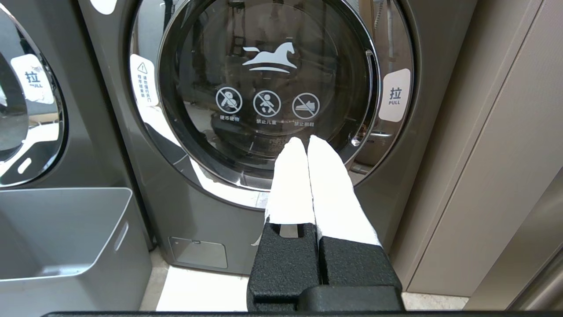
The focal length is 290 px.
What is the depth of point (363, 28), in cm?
47.0
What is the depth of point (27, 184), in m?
0.721
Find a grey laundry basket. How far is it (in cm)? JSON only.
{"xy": [75, 260], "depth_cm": 86.2}
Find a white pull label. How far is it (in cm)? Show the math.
Position in the image: (397, 78)
Endpoints: (391, 121), (398, 70)
Apparent size = √((398 − 391)² + (121 − 70)²) = 51 px
Actual size ≈ 9.3 cm
Depth = focal length × actual size ÷ apparent size = 290 × 9.3 ÷ 51 = 52.9 cm
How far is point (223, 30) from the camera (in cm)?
49.4
